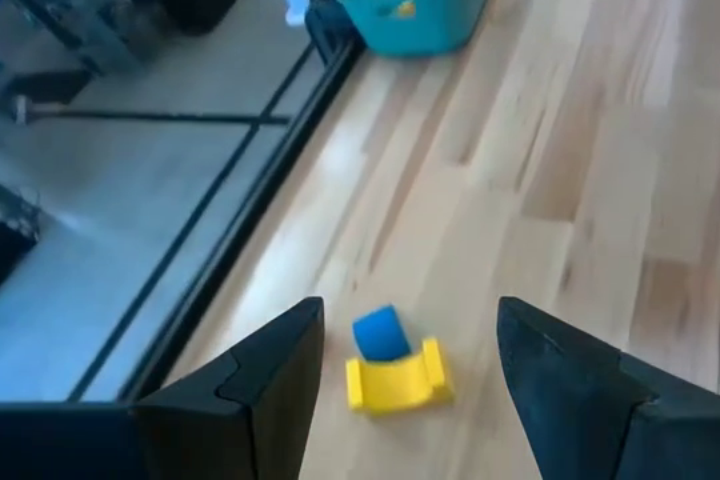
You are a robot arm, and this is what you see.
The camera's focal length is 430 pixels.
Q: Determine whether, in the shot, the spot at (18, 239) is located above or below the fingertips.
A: Above
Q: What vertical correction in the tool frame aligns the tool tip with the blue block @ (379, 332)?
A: Down by 0.098m
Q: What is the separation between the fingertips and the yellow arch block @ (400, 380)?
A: Roughly 0.178m
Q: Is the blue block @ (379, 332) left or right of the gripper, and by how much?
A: Left by 0.009m
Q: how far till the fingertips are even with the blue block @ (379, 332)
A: Roughly 0.154m
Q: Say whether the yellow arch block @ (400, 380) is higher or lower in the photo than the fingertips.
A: Lower
